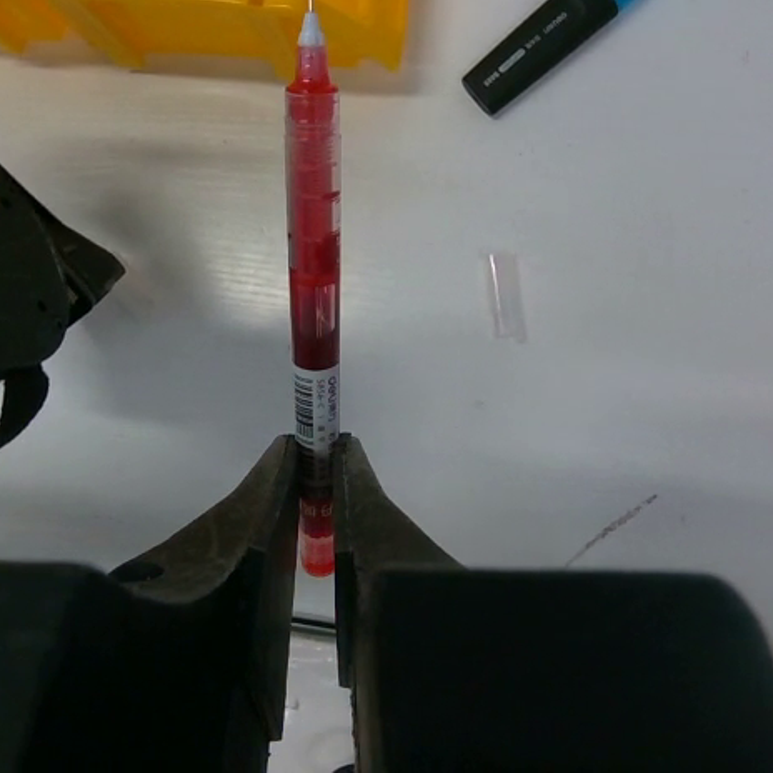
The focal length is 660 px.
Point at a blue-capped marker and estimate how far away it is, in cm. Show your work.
Position in the image: (588, 2)
Opposite edges: (542, 7), (577, 47)
Span in pixels = √((577 − 542)² + (47 − 7)²) = 53 px
Physical span ≈ 2.5 cm
Distance from the camera = focal length × physical span ÷ span in pixels = 660 × 2.5 ÷ 53 = 31.1 cm
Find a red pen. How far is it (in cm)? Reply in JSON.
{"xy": [312, 152], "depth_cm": 11.0}
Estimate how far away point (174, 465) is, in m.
0.348
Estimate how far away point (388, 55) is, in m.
0.296
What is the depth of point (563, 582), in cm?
3.4
